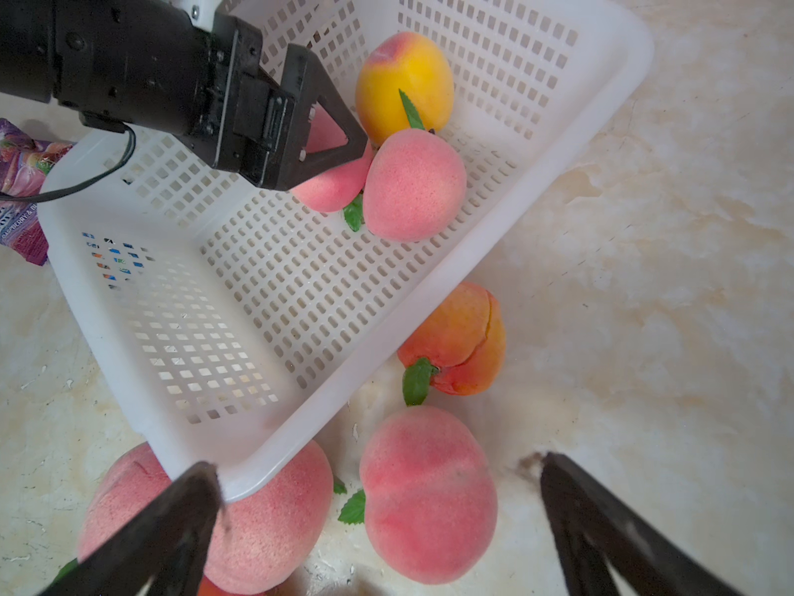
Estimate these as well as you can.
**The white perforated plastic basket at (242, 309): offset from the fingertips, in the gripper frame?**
left: 12.2 centimeters, down: 5.9 centimeters, forward: 19.2 centimeters

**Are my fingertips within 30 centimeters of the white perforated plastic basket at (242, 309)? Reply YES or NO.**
YES

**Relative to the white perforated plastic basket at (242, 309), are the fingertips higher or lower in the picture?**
lower

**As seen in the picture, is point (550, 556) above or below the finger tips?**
below

